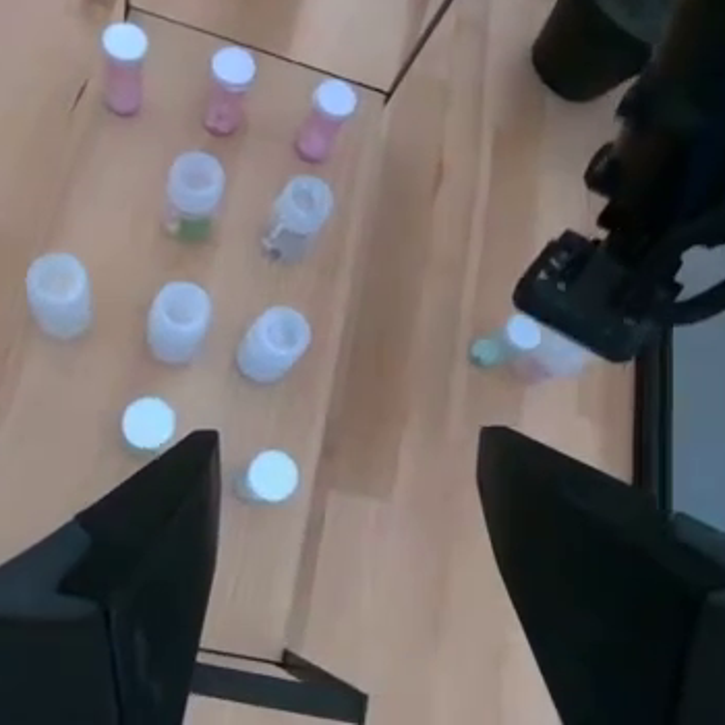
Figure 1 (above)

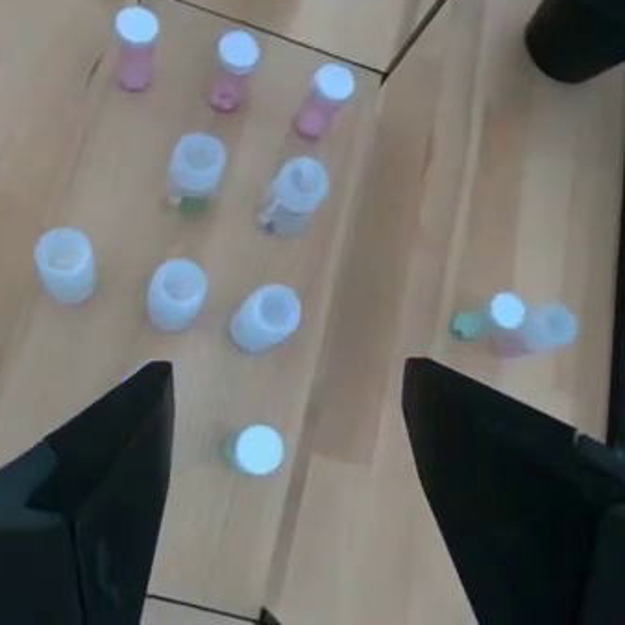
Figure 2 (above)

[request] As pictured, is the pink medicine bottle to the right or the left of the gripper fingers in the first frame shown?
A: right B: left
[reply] B
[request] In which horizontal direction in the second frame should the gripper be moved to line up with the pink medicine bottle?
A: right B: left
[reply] B
